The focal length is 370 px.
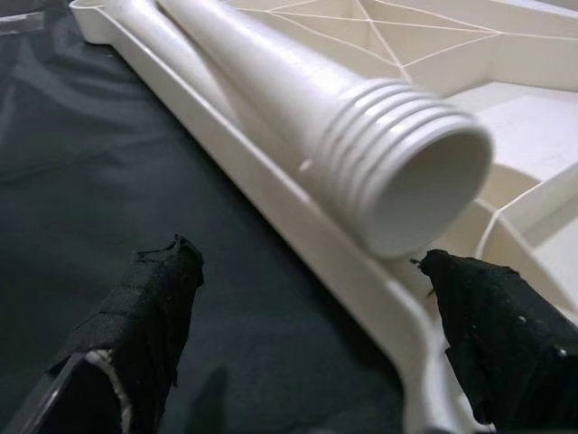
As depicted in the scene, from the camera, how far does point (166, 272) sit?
0.261 ft

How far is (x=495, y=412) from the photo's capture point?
72mm

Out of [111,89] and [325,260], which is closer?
[325,260]

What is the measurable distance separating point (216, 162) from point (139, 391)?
0.156 metres

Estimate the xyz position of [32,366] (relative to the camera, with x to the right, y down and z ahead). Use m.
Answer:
(-0.090, 0.051, 0.127)

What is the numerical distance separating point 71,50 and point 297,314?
350 millimetres

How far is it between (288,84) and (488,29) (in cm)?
23.3

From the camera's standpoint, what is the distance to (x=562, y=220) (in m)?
0.173

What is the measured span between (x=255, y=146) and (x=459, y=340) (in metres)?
0.114

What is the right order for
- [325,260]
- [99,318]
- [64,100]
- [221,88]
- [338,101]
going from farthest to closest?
1. [64,100]
2. [221,88]
3. [325,260]
4. [338,101]
5. [99,318]

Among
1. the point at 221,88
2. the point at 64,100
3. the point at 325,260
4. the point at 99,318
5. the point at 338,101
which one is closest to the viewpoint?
the point at 99,318

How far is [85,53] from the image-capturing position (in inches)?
13.26

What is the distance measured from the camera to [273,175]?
0.507 feet

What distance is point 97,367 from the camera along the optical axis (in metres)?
0.058

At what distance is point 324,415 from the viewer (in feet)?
0.385

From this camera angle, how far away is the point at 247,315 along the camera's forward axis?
14.5 centimetres

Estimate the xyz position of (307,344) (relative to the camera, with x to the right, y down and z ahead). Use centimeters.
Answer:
(0.5, 4.6, 13.6)

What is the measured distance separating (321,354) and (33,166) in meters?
0.199

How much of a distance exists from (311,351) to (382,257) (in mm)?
47

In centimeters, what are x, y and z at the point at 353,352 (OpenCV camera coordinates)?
(2.1, 4.8, 13.2)

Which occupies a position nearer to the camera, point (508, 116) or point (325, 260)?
point (325, 260)

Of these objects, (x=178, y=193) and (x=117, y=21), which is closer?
(x=178, y=193)

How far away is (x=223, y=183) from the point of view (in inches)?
7.84
